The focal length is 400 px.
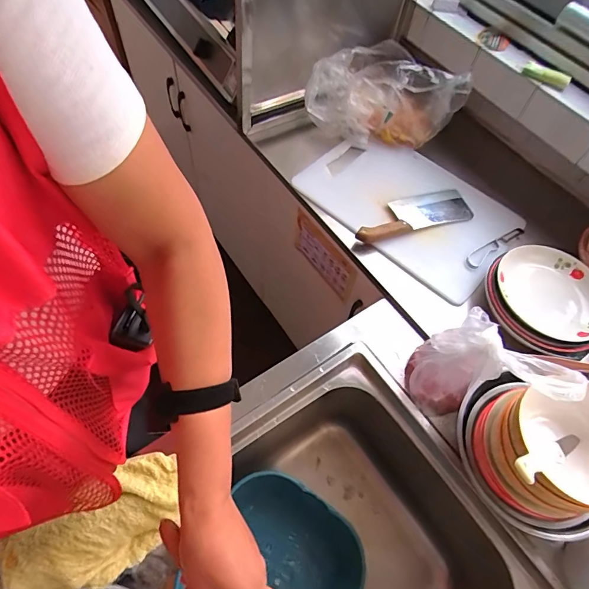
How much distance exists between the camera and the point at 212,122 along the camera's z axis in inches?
40.90

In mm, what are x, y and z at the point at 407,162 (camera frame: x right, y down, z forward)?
(263, -309, 933)

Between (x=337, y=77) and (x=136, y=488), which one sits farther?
(x=337, y=77)

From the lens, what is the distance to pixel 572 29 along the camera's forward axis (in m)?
0.747

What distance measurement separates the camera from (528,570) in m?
0.538

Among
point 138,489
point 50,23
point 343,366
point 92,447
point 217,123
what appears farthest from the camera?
point 217,123

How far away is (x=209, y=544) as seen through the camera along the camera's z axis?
13.64 inches

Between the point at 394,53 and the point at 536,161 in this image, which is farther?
the point at 536,161

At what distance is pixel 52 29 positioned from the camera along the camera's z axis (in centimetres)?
21.0

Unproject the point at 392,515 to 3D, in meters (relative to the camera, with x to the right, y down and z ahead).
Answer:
(0.181, 0.405, 0.733)

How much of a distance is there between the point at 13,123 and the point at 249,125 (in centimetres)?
71.9

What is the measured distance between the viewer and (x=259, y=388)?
0.631 meters

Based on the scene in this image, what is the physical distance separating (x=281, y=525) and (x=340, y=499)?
0.412 ft

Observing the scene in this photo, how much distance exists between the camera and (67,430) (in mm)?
381

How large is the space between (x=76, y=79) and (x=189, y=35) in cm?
89.7

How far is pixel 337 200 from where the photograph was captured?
825 mm

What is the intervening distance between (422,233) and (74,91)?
2.333 feet

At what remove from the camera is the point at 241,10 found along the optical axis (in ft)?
2.234

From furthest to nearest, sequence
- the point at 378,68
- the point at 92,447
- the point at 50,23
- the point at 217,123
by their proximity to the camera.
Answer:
the point at 217,123 > the point at 378,68 > the point at 92,447 > the point at 50,23

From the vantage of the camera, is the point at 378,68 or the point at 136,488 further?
the point at 378,68

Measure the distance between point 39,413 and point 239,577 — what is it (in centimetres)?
22.5

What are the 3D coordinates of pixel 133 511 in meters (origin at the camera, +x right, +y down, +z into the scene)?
(-0.212, 0.286, 0.526)

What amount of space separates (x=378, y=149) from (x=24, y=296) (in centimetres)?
84.4
